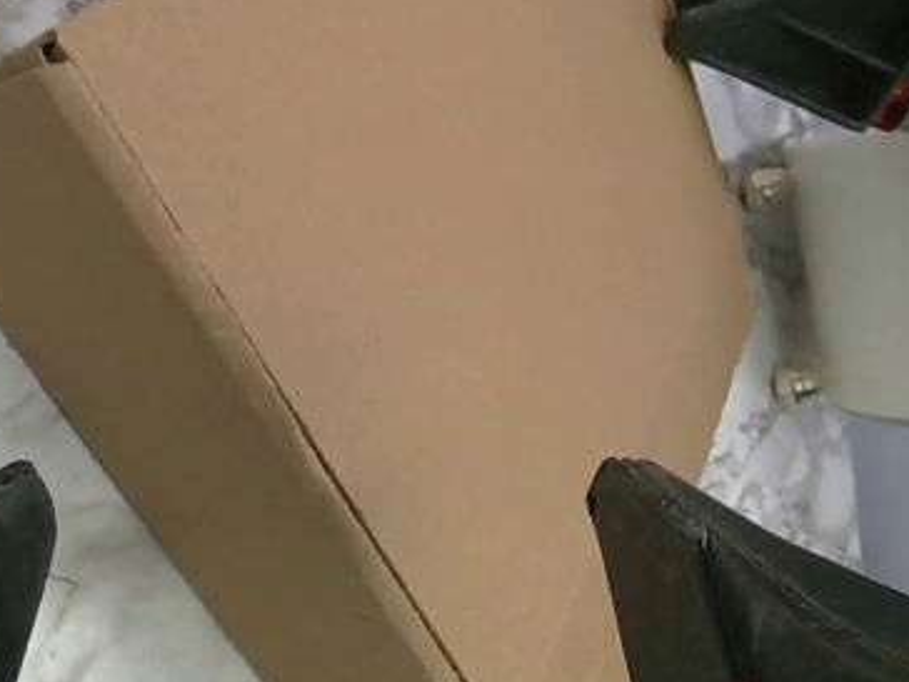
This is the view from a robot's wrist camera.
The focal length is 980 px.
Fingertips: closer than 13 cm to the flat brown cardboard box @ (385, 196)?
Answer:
Yes.
